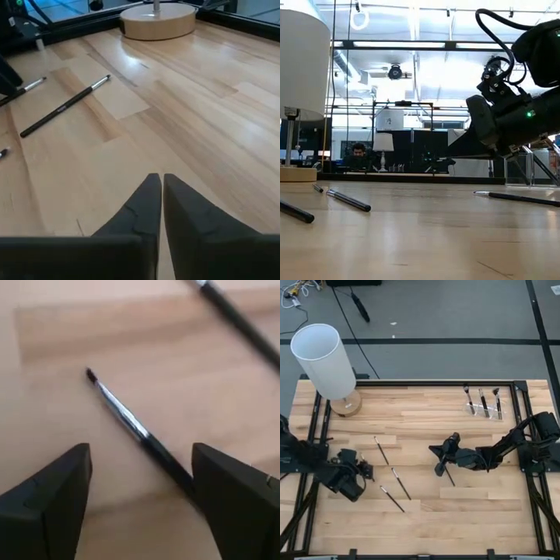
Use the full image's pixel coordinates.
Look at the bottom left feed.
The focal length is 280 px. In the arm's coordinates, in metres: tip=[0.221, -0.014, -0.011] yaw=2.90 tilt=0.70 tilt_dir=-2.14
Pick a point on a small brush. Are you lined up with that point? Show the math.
Small brush: at (135, 427)
Spot straight below the gripper: (136, 459)
Gap right in the picture ≈ 0.000 m
Gap up in the picture ≈ 0.014 m
Picture right, in the arm's axes = (cos(yaw), sin(yaw)) = (cos(2.90), sin(2.90)) = (-0.971, 0.239)
Picture up, in the arm's axes = (-sin(yaw), cos(yaw)) = (-0.239, -0.971)
Move = gap right * picture right + gap up * picture up = 0.000 * (-0.971, 0.239) + 0.014 * (-0.239, -0.971) = (-0.003, -0.014) m
Target = tip + move = (0.221, -0.014) + (-0.003, -0.014) = (0.218, -0.028) m
Length of the move = sqrt((-0.003)^2 + (-0.014)^2) = 0.014 m
Lined up (within 0.02 m)? 0.014 < 0.02, so yes
